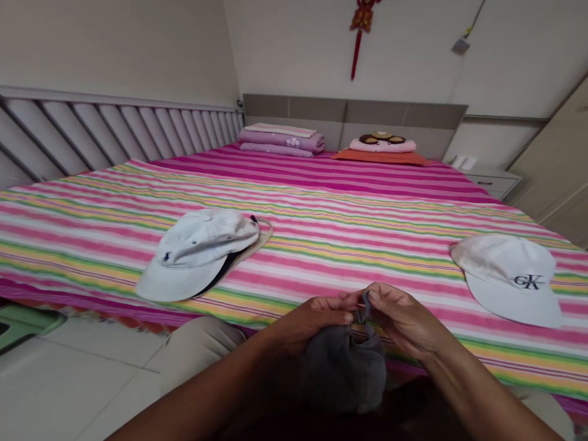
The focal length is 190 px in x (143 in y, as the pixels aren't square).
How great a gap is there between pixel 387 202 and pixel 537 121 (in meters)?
1.976

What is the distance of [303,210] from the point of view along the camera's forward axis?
720 mm

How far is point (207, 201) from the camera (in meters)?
0.782

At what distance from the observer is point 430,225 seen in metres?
0.611

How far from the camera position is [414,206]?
2.491ft

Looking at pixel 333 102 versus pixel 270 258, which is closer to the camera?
pixel 270 258

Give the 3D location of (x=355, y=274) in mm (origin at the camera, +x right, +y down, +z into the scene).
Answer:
(149, 168, 436)

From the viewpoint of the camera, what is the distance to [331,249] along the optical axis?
1.722ft

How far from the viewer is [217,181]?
1.028 meters

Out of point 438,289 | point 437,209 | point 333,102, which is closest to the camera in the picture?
point 438,289

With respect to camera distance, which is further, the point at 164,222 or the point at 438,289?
the point at 164,222

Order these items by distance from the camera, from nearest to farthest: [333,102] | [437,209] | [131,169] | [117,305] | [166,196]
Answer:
1. [117,305]
2. [437,209]
3. [166,196]
4. [131,169]
5. [333,102]

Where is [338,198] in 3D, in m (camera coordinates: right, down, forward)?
(0.200, -0.125, 0.823)

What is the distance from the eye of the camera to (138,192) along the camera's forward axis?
86.5cm

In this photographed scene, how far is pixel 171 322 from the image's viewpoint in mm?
583

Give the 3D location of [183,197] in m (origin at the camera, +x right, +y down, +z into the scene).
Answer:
(-0.421, -0.117, 0.815)

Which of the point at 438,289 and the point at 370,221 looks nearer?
the point at 438,289

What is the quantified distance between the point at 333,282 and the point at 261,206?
472mm

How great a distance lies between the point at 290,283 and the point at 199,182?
2.817ft

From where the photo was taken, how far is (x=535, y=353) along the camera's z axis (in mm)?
278

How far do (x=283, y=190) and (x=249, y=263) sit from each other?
21.06 inches

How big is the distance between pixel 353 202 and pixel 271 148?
1.216m

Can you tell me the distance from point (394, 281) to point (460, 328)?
0.152m
